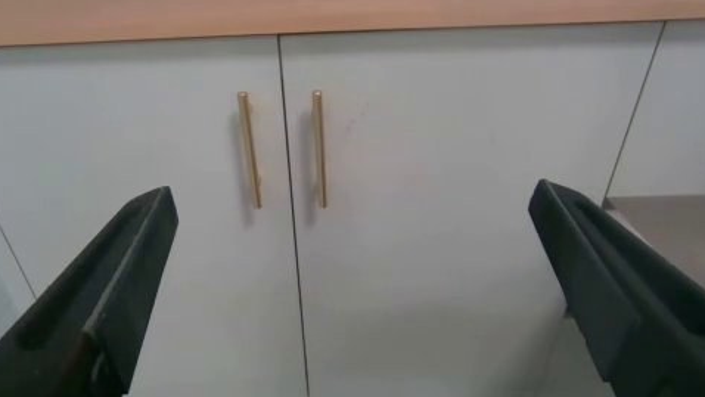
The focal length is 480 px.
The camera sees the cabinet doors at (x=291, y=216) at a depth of 62.6 centimeters.
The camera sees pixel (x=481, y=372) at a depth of 82.6 centimeters.
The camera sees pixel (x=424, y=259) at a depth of 68.0 centimeters.
